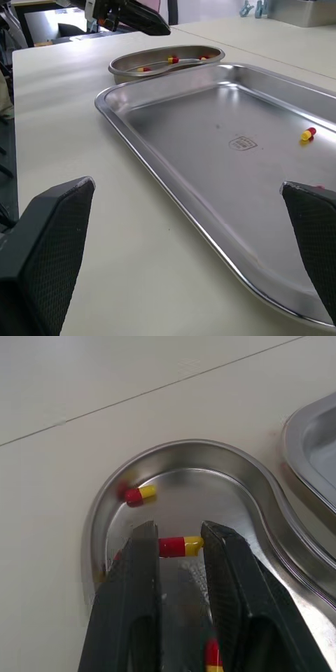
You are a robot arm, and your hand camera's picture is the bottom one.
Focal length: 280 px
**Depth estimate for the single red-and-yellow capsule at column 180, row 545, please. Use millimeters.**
103

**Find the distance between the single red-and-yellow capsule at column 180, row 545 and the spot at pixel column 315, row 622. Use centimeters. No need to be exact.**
8

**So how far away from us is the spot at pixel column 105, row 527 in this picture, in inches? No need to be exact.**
7

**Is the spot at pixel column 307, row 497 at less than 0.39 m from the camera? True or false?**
true

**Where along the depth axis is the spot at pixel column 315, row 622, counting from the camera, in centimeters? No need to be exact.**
13

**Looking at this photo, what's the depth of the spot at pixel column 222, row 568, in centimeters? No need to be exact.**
7

